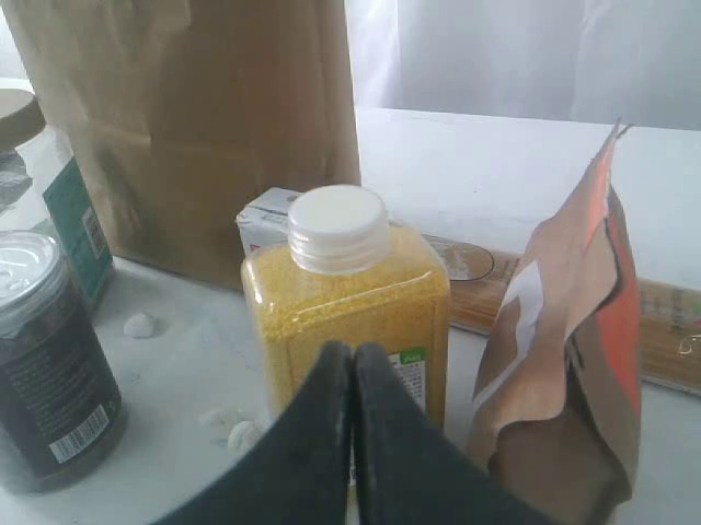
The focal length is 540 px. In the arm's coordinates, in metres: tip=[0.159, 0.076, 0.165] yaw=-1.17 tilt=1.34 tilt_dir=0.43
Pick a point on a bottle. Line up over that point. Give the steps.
Bottle: at (348, 301)
Going straight down, the gripper lands: below the picture
Error right in the picture ≈ -0.003 m
Error up in the picture ≈ 0.080 m
Picture right, in the arm's axes = (cos(yaw), sin(yaw)) = (cos(-1.17), sin(-1.17)) = (0.390, -0.921)
Picture up, in the arm's axes = (-sin(yaw), cos(yaw)) = (0.921, 0.390)
Move = error right × picture right + error up × picture up = -0.003 × (0.390, -0.921) + 0.080 × (0.921, 0.390) = (0.073, 0.034) m
Goal = tip + move = (0.159, 0.076) + (0.073, 0.034) = (0.232, 0.110) m
Distance to move = √(0.073² + 0.034²) = 0.081 m
Lined up before the move (within 0.02 m)? 0.081 ≥ 0.02, so no
